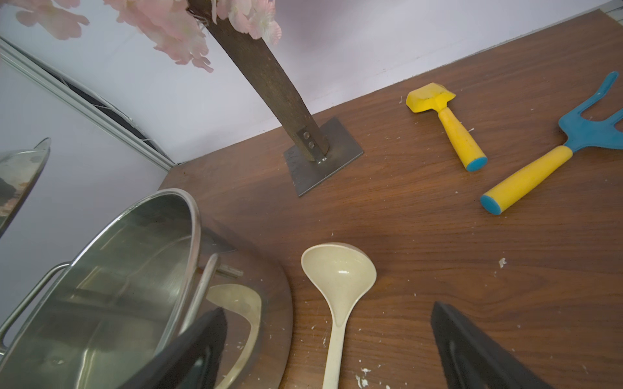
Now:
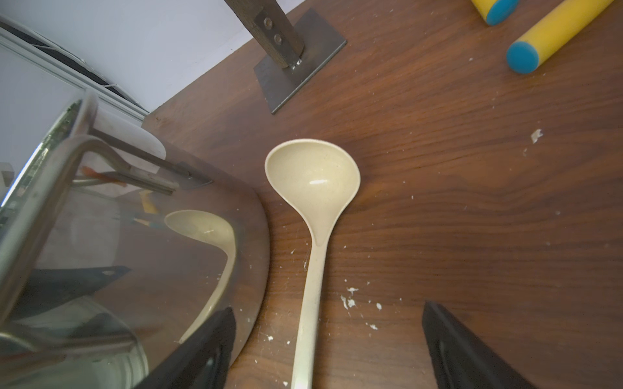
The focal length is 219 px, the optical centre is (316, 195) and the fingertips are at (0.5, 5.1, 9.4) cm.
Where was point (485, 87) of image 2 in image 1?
[467, 216]
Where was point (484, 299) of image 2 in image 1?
out of view
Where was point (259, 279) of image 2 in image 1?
[281, 351]
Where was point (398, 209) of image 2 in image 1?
[403, 303]
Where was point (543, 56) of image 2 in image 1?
[503, 208]
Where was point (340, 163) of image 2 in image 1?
[359, 260]
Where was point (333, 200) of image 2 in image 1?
[352, 287]
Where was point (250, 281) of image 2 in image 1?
[271, 352]
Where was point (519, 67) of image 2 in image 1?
[489, 210]
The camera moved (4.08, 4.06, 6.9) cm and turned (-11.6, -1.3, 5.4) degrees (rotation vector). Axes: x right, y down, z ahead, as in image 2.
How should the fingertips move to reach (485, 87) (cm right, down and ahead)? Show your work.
Match in image 1: (467, 216)
Lens distortion: small, but non-square pixels can throw off triangulation
Estimated depth ≈ 18.6 cm
Right of the camera ≈ 14.5 cm
Down from the camera ≈ -8.7 cm
From the fingertips = (right, down, depth) − fingertips = (14.5, -8.7, 18.6) − (0.5, 5.1, 9.4) = (14.0, -13.8, 9.2) cm
Between the fingers? no
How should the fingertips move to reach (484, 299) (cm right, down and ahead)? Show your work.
Match in image 1: out of view, so can't triangulate
Estimated depth ≈ 14.4 cm
Right of the camera ≈ 11.1 cm
Down from the camera ≈ 6.4 cm
From the fingertips = (right, down, depth) − fingertips = (11.1, 6.4, 14.4) − (0.5, 5.1, 9.4) = (10.6, 1.3, 5.0) cm
Between the fingers? no
